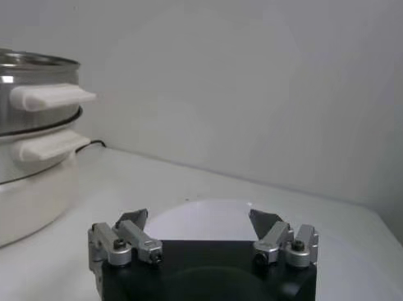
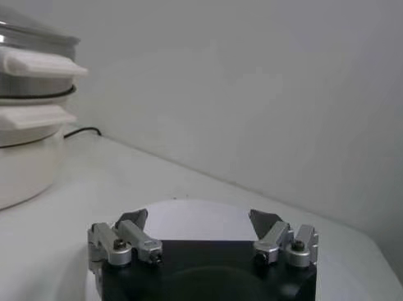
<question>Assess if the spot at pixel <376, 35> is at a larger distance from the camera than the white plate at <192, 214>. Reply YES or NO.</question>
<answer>YES.</answer>
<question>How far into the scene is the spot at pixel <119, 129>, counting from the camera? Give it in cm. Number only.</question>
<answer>65.3</answer>
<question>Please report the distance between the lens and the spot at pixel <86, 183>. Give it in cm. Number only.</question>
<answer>43.8</answer>
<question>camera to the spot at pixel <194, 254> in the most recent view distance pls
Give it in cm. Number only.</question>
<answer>15.0</answer>
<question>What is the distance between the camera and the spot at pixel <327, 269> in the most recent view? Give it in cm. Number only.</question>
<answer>36.9</answer>
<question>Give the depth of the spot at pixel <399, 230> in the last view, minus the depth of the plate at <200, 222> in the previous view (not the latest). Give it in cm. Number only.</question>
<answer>10.9</answer>
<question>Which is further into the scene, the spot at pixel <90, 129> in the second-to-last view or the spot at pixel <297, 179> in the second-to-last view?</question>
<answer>spot at pixel <90, 129> in the second-to-last view</answer>
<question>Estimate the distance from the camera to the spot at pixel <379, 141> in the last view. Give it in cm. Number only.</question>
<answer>49.3</answer>
